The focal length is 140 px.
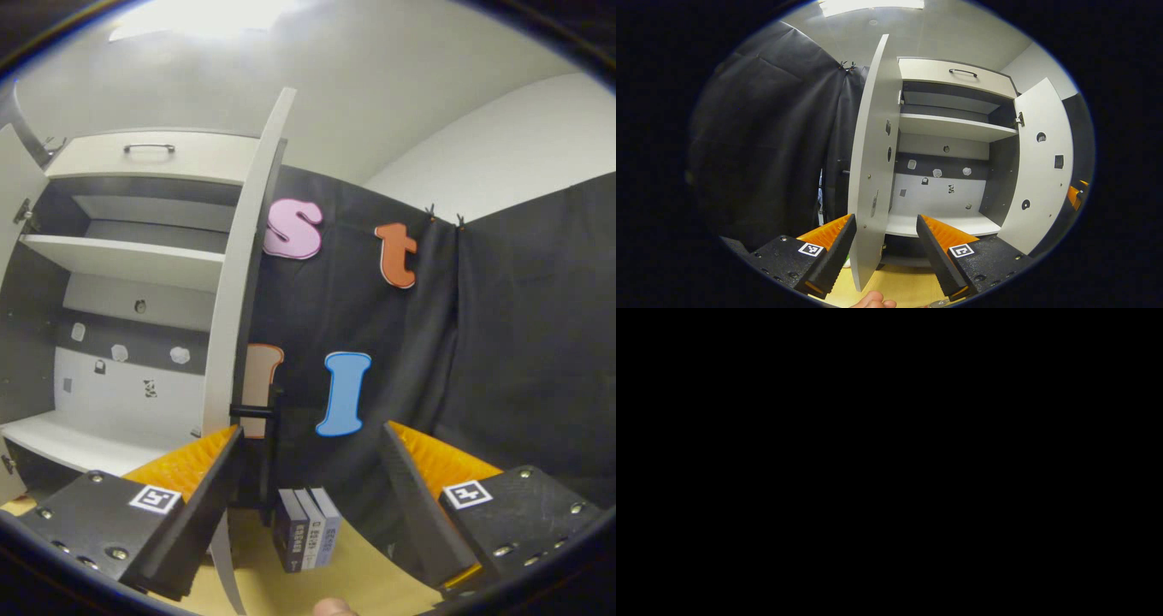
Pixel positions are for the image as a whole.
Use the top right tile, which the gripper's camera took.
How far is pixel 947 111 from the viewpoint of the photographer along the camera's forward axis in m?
0.65

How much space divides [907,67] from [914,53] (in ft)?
3.91

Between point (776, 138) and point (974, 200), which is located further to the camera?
point (974, 200)

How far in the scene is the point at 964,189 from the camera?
0.61 metres

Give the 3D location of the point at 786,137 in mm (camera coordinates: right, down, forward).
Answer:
(-475, -91, 491)

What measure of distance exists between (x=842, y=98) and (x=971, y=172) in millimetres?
911

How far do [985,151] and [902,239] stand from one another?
67.5 centimetres

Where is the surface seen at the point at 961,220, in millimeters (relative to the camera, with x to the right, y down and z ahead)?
(329, 333, 494)

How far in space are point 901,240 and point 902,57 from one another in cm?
96.2

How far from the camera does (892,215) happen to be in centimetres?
55.8

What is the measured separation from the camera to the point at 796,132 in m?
0.54

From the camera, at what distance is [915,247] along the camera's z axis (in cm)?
49.4

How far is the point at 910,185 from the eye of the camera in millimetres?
668

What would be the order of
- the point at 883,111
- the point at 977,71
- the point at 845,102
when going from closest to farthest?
1. the point at 883,111
2. the point at 977,71
3. the point at 845,102

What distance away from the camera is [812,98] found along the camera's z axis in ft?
1.92

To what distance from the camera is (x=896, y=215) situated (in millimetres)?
563

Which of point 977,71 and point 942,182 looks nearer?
point 977,71
